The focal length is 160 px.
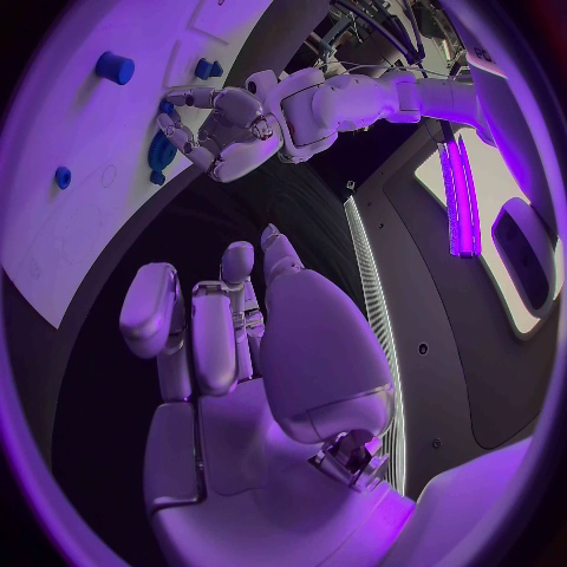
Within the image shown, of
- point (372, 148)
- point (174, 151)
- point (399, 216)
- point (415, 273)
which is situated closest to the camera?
point (174, 151)

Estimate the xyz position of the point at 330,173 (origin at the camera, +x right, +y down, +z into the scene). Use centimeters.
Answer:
(93.5, -161.7, 256.7)

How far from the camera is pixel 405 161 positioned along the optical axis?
185.4 cm

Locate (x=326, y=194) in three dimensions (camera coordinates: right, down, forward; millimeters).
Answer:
(761, -1140, 2335)

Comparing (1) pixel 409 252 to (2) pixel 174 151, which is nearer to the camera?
(2) pixel 174 151

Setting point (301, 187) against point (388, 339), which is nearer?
point (388, 339)

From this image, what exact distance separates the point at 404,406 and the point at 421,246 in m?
1.386

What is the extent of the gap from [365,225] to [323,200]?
79.5 cm

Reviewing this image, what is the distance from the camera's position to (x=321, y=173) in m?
2.578

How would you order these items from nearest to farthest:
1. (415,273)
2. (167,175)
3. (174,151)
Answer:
(174,151) → (167,175) → (415,273)

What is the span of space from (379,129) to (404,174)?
0.872 meters

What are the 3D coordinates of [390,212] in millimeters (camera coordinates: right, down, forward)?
(1620, -828, 1893)

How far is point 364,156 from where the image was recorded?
2.327m

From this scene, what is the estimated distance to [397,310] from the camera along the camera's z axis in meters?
1.433

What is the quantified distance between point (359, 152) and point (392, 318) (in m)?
2.376

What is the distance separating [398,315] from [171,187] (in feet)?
6.373

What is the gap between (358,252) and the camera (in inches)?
87.10

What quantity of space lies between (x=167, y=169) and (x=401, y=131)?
3.676 m

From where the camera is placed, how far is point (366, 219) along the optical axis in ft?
7.446

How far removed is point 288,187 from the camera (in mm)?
1573

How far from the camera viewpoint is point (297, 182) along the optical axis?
1758 millimetres

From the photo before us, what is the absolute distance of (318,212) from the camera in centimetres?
184.6

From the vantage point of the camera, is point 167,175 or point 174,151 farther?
point 167,175
